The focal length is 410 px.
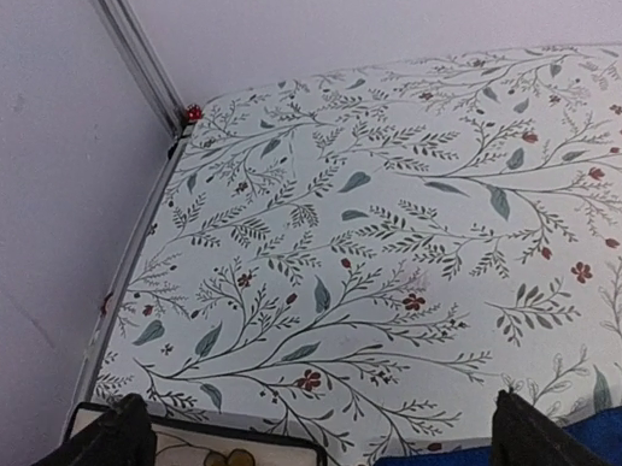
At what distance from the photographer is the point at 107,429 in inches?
2.96

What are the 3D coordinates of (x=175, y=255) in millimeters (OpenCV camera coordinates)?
(-130, 23, 380)

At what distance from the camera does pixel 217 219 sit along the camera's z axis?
15.46 inches

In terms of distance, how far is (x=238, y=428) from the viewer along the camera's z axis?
259 mm

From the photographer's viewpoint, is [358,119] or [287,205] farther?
[358,119]

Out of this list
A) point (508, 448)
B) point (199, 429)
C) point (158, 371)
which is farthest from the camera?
point (158, 371)

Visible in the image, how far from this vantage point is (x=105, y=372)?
31.7 centimetres

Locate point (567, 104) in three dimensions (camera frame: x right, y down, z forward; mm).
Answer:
(266, -132, 355)

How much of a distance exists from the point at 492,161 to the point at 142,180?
16.74 inches

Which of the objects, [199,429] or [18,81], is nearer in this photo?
[199,429]

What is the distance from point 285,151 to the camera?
0.429 metres

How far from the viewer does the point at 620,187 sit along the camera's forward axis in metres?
0.280

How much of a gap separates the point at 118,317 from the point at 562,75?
1.756 ft

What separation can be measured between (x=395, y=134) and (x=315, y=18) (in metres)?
0.188

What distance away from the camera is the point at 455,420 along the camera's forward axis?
22.4cm

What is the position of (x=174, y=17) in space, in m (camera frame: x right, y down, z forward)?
(-0.178, -0.275, 0.458)

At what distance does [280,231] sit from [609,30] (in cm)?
48.6

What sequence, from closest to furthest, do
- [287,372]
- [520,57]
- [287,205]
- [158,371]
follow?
[287,372] < [158,371] < [287,205] < [520,57]

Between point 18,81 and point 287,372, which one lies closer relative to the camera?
point 287,372

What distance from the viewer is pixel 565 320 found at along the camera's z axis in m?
0.236

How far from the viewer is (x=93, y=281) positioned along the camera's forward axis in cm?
41.6

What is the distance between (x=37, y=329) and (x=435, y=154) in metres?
0.420

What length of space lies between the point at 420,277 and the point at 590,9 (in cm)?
41.2
